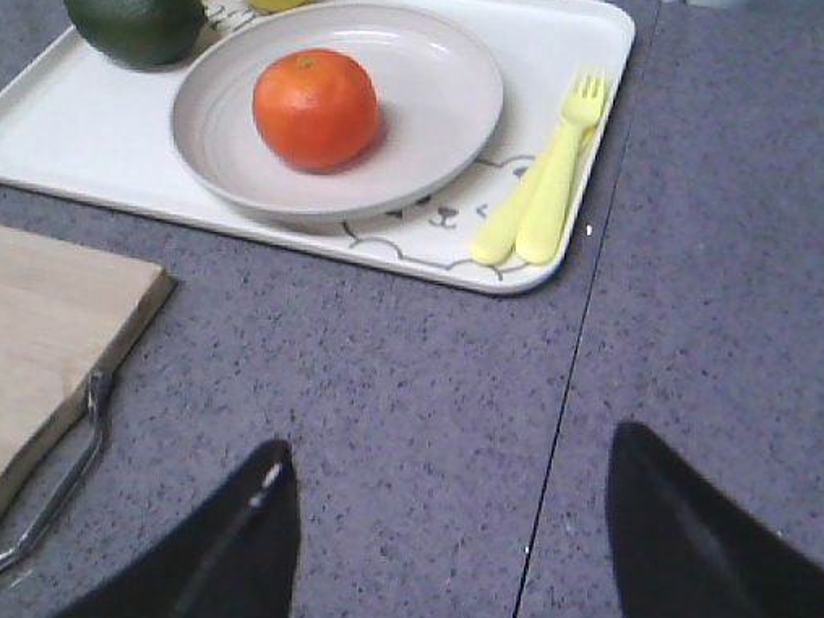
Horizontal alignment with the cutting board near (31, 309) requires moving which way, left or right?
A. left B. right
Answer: A. left
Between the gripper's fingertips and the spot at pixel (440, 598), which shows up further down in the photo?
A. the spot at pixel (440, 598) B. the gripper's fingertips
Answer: A. the spot at pixel (440, 598)
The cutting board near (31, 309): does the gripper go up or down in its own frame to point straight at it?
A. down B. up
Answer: A. down
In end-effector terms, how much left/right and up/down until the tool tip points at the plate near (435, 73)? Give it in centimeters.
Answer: Left 1.3 cm; up 0.9 cm
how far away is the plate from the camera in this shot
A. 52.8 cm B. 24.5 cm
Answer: A. 52.8 cm
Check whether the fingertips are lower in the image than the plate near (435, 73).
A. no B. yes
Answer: B. yes
